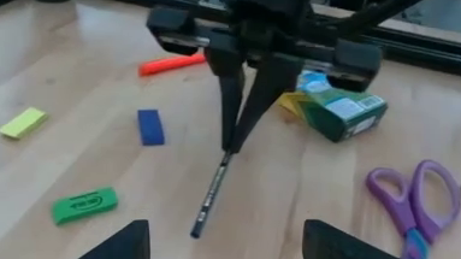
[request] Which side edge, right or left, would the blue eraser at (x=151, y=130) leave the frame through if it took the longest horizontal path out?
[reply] right
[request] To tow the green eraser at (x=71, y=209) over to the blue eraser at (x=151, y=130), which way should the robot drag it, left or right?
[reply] right
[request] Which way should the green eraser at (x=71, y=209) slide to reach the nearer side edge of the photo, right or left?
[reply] left
